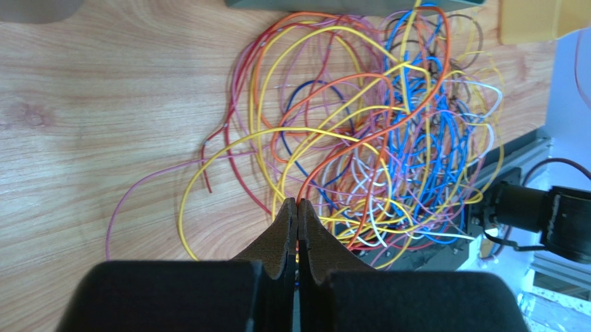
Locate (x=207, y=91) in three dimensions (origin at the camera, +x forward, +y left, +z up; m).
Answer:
(0.170, 0.053, 0.044)

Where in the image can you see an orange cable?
(312, 175)

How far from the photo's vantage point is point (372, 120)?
0.25 m

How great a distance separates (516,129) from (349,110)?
0.41m

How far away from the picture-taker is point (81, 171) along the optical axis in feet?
0.46

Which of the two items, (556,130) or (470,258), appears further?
(556,130)

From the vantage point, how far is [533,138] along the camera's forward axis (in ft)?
1.99

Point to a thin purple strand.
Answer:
(129, 192)

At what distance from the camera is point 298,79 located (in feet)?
0.68

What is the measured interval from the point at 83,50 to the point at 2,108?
1.54 inches

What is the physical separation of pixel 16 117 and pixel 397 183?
25.8 centimetres

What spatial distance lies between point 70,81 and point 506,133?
549 millimetres

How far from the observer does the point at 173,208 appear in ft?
0.56

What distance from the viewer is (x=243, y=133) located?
189 mm

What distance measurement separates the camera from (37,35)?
123 millimetres

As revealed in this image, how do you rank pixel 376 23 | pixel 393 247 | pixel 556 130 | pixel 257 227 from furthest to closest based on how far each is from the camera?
pixel 556 130, pixel 393 247, pixel 376 23, pixel 257 227

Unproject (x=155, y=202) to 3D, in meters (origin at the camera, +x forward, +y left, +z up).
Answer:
(0.163, 0.079, -0.018)

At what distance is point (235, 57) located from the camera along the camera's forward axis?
17.7 cm

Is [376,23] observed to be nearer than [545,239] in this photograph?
Yes
